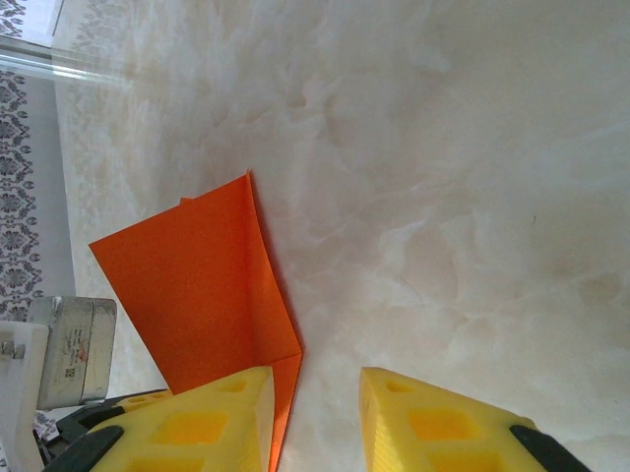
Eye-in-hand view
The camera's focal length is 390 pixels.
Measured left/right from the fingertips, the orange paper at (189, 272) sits 67 mm to the left.
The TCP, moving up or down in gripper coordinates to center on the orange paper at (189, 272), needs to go 34 mm down.
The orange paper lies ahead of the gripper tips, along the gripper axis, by 111 mm.
